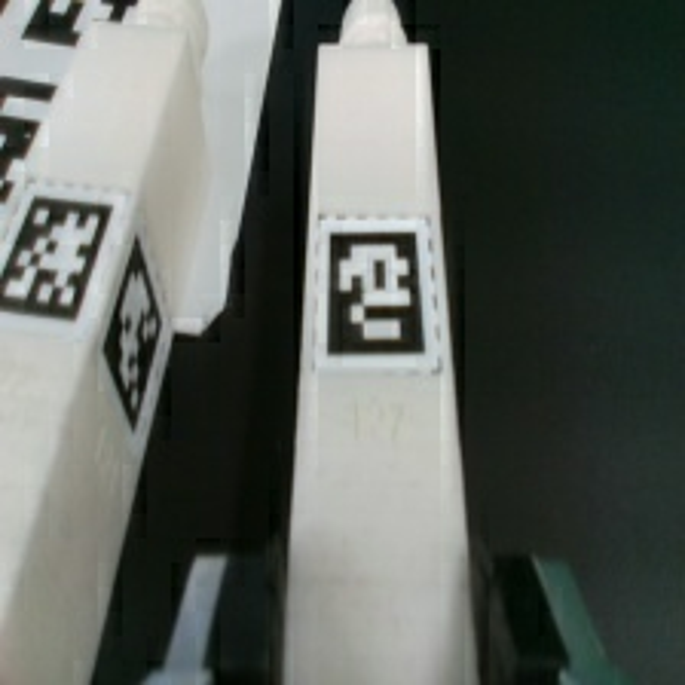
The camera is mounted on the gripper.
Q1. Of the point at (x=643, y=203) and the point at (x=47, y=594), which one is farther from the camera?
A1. the point at (x=643, y=203)

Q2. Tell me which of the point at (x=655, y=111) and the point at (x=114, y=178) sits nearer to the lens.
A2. the point at (x=114, y=178)

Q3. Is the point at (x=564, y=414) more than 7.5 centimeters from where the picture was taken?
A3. yes

